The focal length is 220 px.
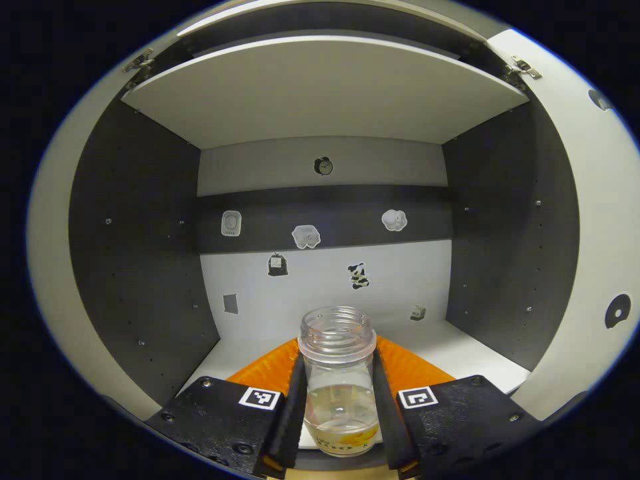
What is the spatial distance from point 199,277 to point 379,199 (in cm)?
35.7

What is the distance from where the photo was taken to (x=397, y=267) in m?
0.369

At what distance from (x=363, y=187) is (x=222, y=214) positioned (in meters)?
0.250

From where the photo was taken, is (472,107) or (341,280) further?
(341,280)

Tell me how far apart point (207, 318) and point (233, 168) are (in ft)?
1.015

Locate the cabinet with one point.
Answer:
(133, 220)

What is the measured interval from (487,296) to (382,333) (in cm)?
21.9

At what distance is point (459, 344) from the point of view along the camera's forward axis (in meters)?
0.271

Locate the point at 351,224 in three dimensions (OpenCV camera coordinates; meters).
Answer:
(0.053, -0.030, 0.358)

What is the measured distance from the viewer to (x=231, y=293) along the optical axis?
352mm

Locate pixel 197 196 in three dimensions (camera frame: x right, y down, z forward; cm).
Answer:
(-22.4, -8.9, 33.4)

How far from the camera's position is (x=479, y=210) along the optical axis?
0.905 ft

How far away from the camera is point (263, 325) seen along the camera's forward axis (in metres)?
0.363

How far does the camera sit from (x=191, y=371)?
226mm

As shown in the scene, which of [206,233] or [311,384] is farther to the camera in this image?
[206,233]

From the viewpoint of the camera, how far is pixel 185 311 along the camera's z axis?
27.0cm

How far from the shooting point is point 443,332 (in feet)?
1.079

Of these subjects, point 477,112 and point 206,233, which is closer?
point 477,112

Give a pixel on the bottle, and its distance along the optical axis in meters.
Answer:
(339,381), 0.095 meters
